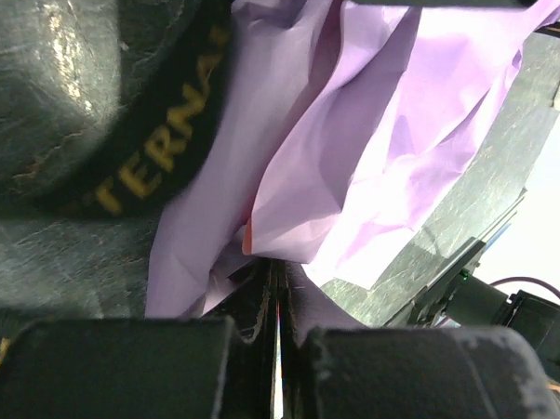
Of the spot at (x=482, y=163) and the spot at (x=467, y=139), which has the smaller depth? spot at (x=467, y=139)
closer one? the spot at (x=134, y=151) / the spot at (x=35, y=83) spot at (x=35, y=83)
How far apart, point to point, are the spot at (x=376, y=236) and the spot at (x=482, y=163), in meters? 0.238
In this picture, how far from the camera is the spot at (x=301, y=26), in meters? 0.081
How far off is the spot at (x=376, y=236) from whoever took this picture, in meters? 0.165
